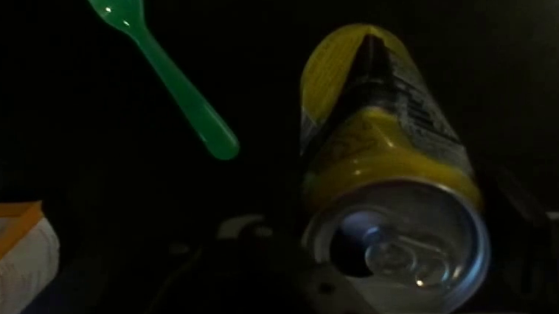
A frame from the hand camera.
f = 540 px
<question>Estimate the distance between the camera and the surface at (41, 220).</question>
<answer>39.9 cm.</answer>
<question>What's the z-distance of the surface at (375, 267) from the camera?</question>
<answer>15.5 cm.</answer>
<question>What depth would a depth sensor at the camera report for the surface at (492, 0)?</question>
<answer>31.8 cm.</answer>
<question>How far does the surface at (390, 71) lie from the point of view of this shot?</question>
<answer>19.6 cm.</answer>
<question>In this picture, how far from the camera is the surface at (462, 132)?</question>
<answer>35.2 cm.</answer>
